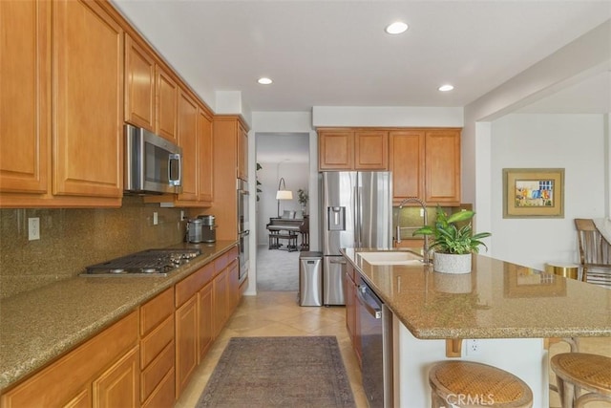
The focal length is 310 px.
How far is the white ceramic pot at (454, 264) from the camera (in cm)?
181.9
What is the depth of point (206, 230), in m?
3.488
